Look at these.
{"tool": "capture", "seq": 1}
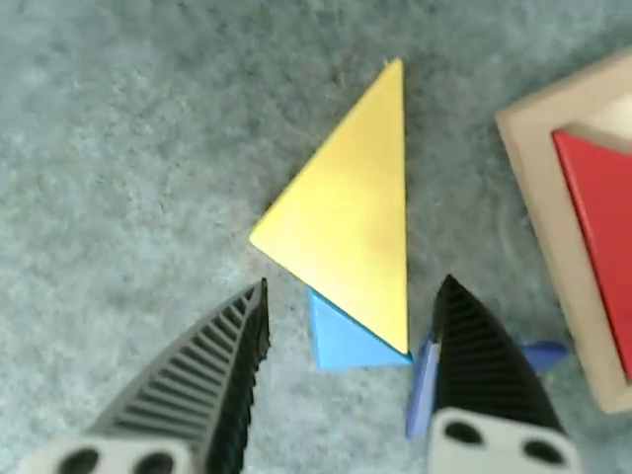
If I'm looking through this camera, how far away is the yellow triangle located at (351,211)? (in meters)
about 0.148 meters
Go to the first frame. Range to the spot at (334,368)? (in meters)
about 0.169 meters
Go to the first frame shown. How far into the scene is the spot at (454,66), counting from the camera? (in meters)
about 0.143 meters
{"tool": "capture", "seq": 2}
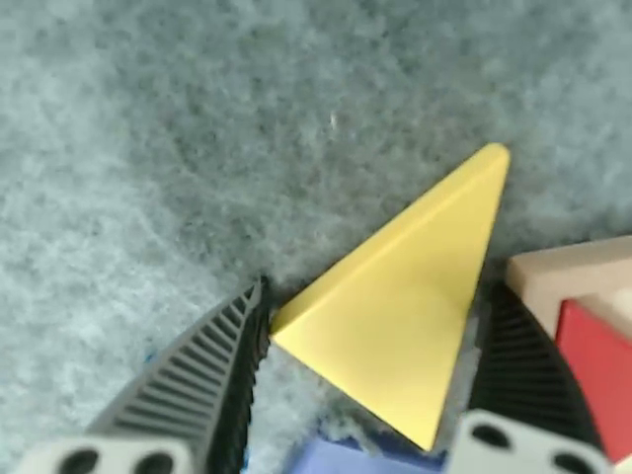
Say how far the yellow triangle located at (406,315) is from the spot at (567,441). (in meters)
about 0.052 meters
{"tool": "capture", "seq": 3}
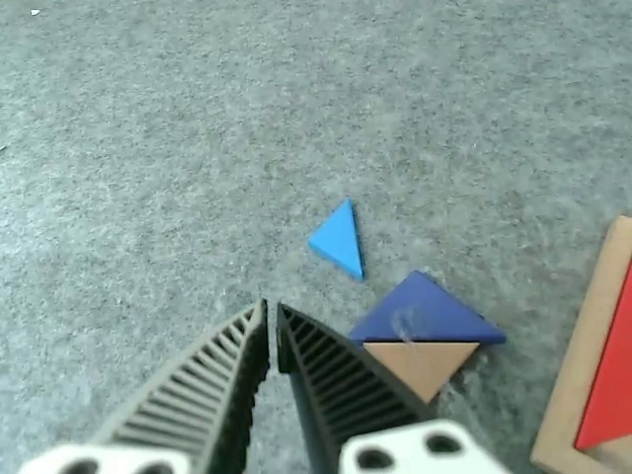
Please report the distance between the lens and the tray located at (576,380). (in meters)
about 0.163 meters
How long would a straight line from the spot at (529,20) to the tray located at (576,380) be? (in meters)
about 0.239 meters
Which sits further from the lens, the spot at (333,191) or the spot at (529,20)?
the spot at (529,20)
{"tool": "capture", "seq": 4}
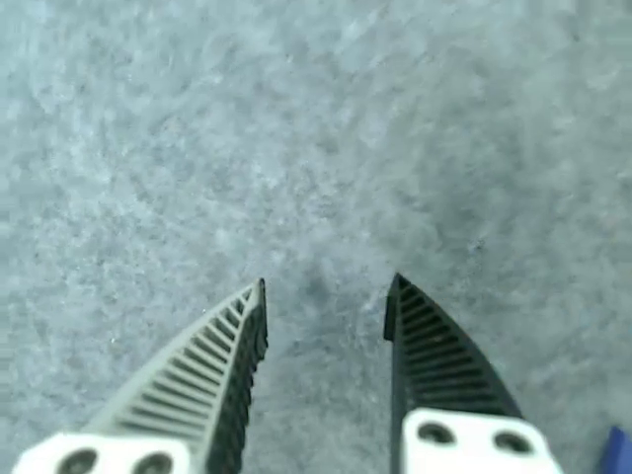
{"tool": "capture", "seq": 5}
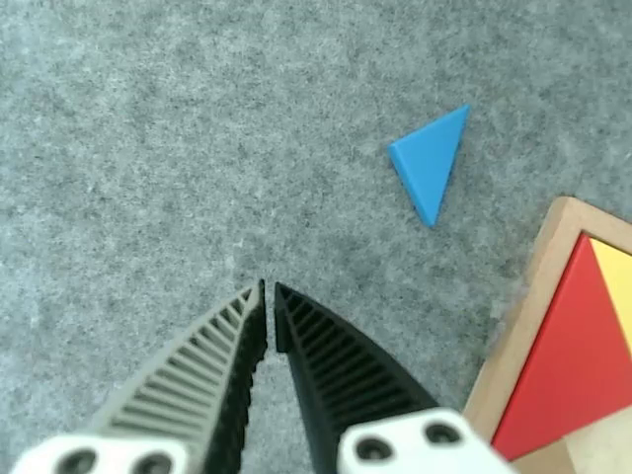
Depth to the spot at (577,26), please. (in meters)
about 0.181 meters
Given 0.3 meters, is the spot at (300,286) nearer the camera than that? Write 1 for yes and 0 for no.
1
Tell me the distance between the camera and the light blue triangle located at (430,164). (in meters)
about 0.167 meters
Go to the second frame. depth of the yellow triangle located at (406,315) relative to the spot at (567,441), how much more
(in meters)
about 0.048 meters
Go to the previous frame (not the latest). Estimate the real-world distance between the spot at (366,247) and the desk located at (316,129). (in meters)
about 0.045 meters
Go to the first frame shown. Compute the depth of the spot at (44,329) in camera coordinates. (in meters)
about 0.170 meters
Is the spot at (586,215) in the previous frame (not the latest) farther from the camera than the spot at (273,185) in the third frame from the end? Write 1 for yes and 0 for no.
0
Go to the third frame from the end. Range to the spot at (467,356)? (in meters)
about 0.176 meters
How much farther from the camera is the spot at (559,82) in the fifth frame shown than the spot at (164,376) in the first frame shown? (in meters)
0.087 meters
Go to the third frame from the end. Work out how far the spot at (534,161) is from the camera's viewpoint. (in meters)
about 0.237 meters
